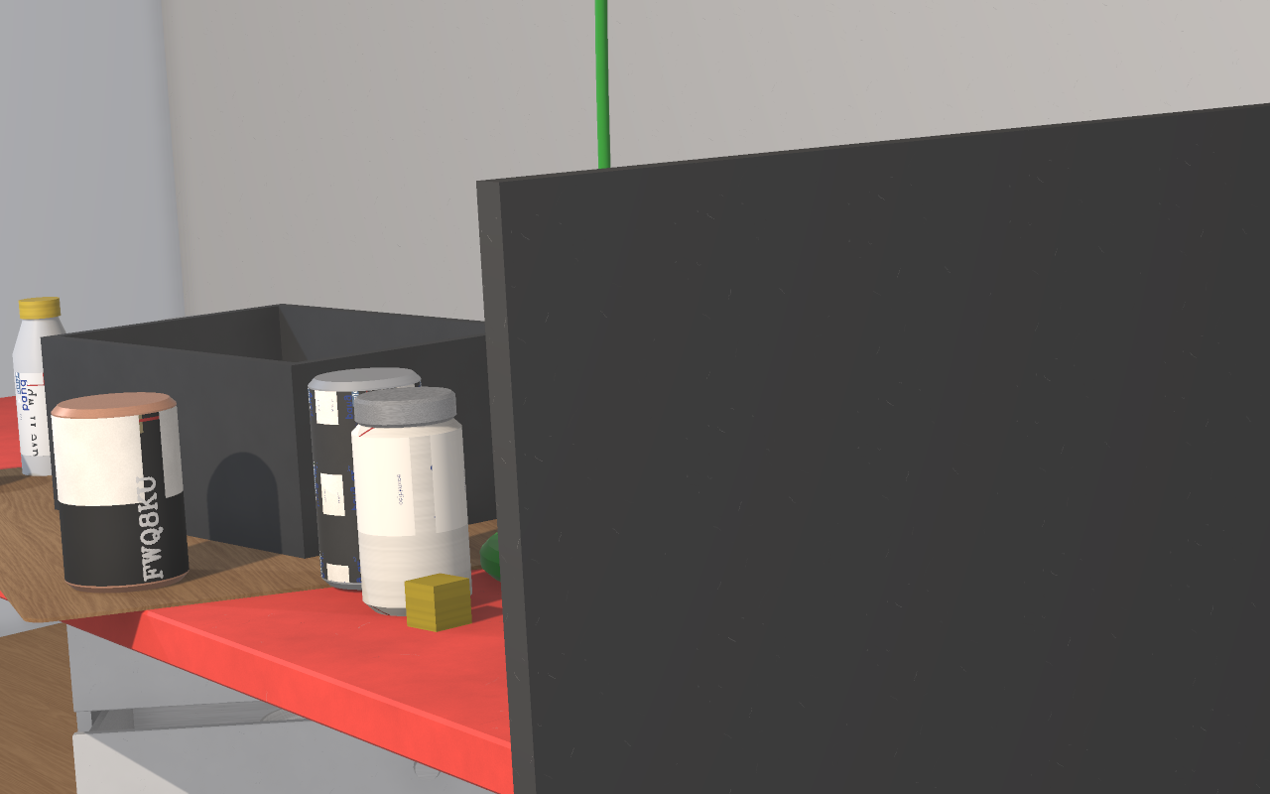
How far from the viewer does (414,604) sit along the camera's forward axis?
1634 millimetres

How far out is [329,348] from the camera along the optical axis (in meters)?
2.12

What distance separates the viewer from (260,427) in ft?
6.08

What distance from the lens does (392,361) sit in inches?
73.63

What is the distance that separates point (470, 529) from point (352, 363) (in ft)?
0.45

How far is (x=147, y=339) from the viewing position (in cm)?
208.9

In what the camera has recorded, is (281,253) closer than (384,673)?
No

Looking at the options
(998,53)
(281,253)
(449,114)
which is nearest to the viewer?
(998,53)

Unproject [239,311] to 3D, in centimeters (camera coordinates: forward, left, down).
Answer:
(213.9, 28.3, -6.1)

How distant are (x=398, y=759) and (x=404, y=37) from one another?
2552 millimetres

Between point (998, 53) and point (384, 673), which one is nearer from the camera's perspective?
point (384, 673)

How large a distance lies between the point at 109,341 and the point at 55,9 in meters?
3.73

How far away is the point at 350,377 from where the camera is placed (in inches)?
68.29

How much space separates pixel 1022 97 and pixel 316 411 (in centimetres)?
280.6

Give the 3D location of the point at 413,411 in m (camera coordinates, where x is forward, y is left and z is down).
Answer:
(1.647, 0.122, 0.008)

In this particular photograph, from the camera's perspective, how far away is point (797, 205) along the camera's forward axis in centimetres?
139.4

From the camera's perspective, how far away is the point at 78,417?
174.8 cm
